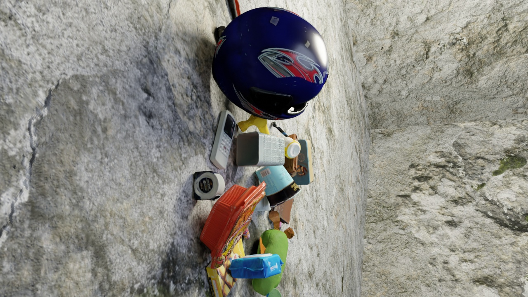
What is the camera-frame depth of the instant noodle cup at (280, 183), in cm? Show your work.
Edge pixels: (262, 166), (280, 204)
True size across the line of sight ≈ 12.5 cm
Apparent size = √((280 − 262)² + (204 − 166)²) = 42 px
Focal length ≈ 380 px
Depth = focal length × true size ÷ apparent size = 380 × 12.5 ÷ 42 = 113.1 cm
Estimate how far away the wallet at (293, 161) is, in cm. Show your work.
Edge pixels: (294, 133), (289, 174)
True size across the line of sight ≈ 14.1 cm
Apparent size = √((294 − 289)² + (174 − 133)²) = 41 px
Depth = focal length × true size ÷ apparent size = 380 × 14.1 ÷ 41 = 130.7 cm
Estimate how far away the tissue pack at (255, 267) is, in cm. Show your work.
Edge pixels: (228, 268), (282, 264)
True size across the line of sight ≈ 13.6 cm
Apparent size = √((282 − 228)² + (268 − 264)²) = 54 px
Depth = focal length × true size ÷ apparent size = 380 × 13.6 ÷ 54 = 95.7 cm
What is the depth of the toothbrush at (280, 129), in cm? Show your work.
Edge pixels: (272, 122), (286, 136)
True size across the line of sight ≈ 6.5 cm
Apparent size = √((286 − 272)² + (136 − 122)²) = 20 px
Depth = focal length × true size ÷ apparent size = 380 × 6.5 ÷ 20 = 123.5 cm
